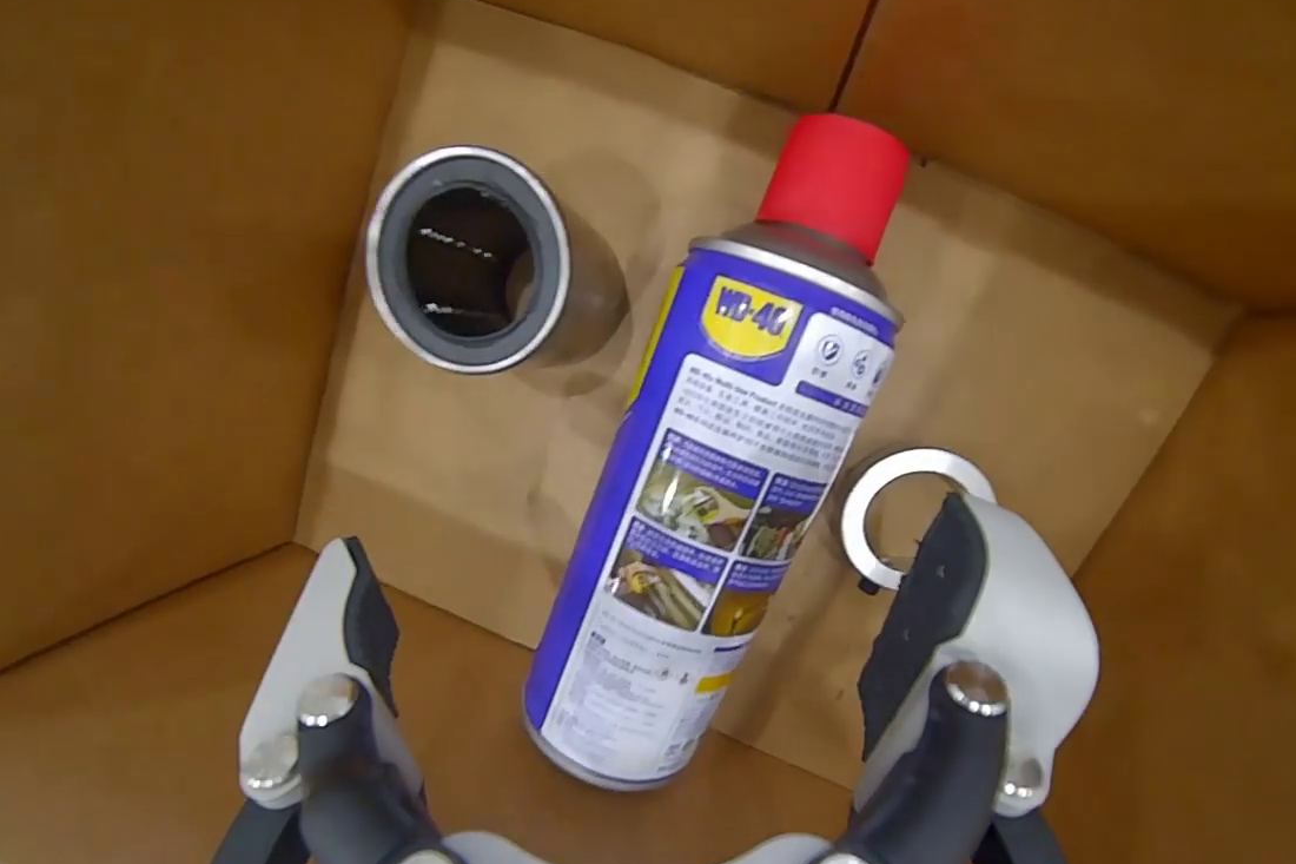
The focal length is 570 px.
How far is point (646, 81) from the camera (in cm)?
17.4
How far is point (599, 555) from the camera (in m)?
0.159
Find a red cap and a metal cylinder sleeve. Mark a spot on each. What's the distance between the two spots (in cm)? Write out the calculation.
Red cap: pixel (835, 189), depth ≈ 13.6 cm
Metal cylinder sleeve: pixel (470, 259), depth ≈ 15.5 cm
Offset across the image ≈ 9.7 cm
Depth offset = 15.5 - 13.6 = 1.9 cm
Distance = √(offset across the image² + depth offset²) = √(9.7² + 1.9²) = 9.9 cm
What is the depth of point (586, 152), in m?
0.182
